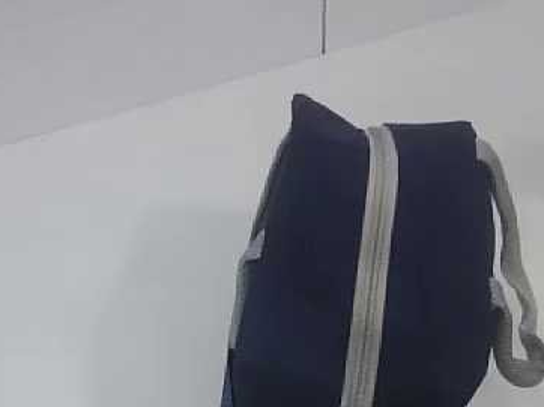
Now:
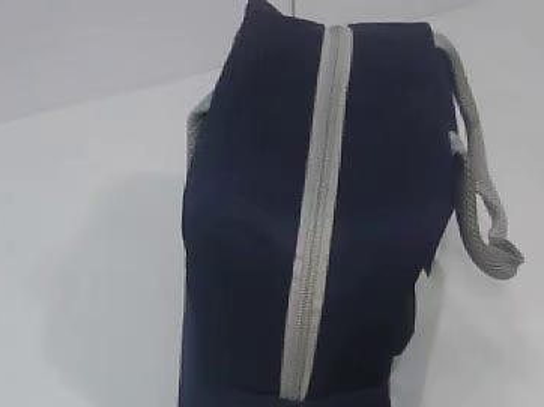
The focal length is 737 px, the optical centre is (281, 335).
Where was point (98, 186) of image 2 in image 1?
[128, 216]
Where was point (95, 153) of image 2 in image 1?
[124, 177]
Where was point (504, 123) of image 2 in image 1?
[535, 150]
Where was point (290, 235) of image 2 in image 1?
[336, 381]
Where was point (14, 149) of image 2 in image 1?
[43, 169]
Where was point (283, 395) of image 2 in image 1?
out of view
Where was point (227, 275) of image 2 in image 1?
out of view
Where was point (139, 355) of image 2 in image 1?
out of view
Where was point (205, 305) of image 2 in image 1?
out of view
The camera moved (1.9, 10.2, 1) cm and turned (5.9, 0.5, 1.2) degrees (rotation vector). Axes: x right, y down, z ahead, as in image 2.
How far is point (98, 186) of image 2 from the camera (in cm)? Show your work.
In image 1: (128, 216)
Lens distortion: small
With the camera's turn undone = (128, 216) rotated by (-5.9, -0.5, -1.2) degrees = (121, 296)
Parallax in y = 296 − 186 = 110 px
Pixels from centre = 296 − 335 = -39 px
Depth = (focal length × move down − pixels from centre × move ahead) ÷ parallax = (737 × 10.2 − (-39) × 1) ÷ 110 = (7517.4 − (-39)) ÷ 110 = 7556.4 ÷ 110 = 68.7 cm
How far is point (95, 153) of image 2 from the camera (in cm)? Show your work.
In image 1: (124, 177)
Lens distortion: small
With the camera's turn undone = (124, 177) rotated by (-5.9, -0.5, -1.2) degrees = (117, 258)
Parallax in y = 258 − 153 = 105 px
Pixels from centre = 258 − 335 = -77 px
Depth = (focal length × move down − pixels from centre × move ahead) ÷ parallax = (737 × 10.2 − (-77) × 1) ÷ 105 = (7517.4 − (-77)) ÷ 105 = 7594.4 ÷ 105 = 72.3 cm
